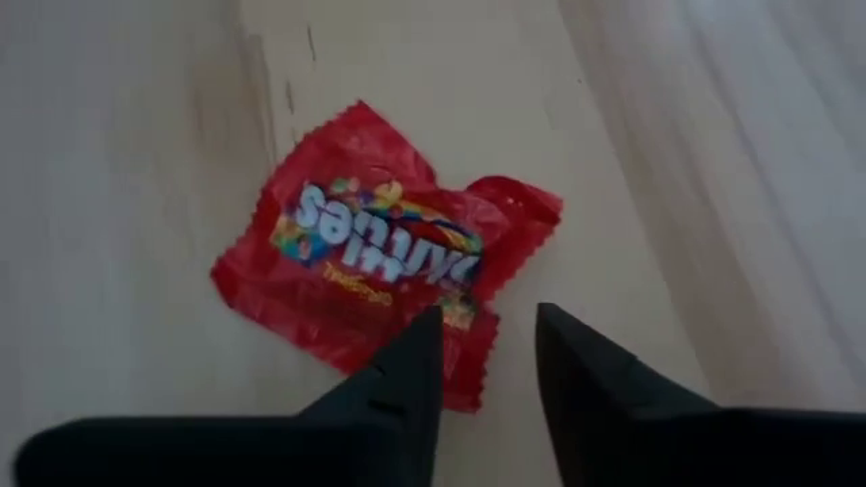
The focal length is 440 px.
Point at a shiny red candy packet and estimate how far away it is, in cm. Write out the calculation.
Location: (366, 245)
Opposite edges: (262, 192), (484, 301)
Span in the image = √((484 - 262)² + (301 - 192)²) = 247 px
Actual span ≈ 6.5 cm
Depth = focal length × actual span / span in the image = 440 × 6.5 / 247 = 11.6 cm
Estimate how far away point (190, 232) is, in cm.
12.9
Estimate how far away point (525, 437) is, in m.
0.122
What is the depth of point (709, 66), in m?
0.164
